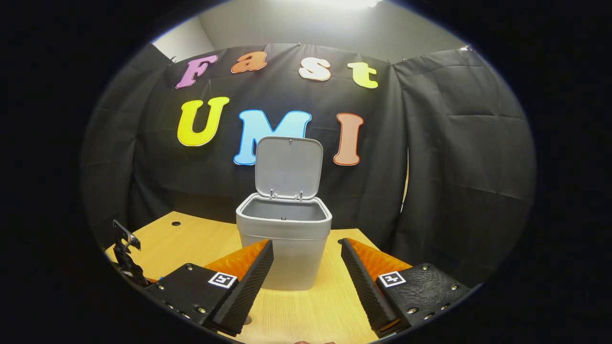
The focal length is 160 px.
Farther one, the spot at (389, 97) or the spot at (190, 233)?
That's the spot at (389, 97).
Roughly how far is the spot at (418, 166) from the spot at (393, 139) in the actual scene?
About 22.1 centimeters apart.
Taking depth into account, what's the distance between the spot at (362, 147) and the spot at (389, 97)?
It comes to 43.7 centimeters.
